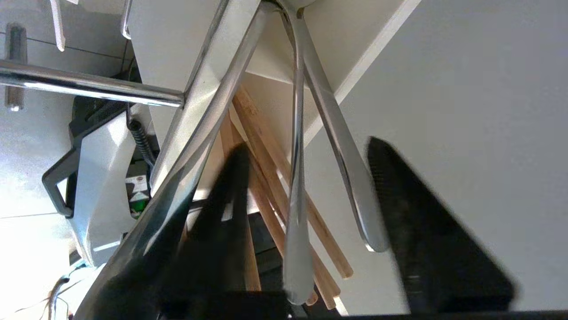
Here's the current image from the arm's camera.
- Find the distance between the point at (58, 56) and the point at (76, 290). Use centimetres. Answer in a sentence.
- A straight line from the point at (58, 56) to the point at (76, 290) would be 98.9 centimetres long.
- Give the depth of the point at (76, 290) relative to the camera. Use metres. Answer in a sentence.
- The estimated depth of the point at (76, 290) from the camera is 1.144 metres.
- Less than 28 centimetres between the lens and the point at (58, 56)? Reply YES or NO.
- NO.
